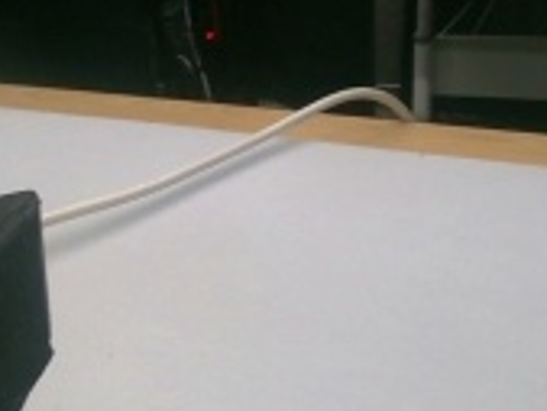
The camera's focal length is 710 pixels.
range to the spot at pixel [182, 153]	18.5in
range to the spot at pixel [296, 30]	88.8in
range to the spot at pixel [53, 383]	10.7in
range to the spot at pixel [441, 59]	72.7in
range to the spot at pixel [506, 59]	70.3in
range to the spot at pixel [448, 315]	11.8in
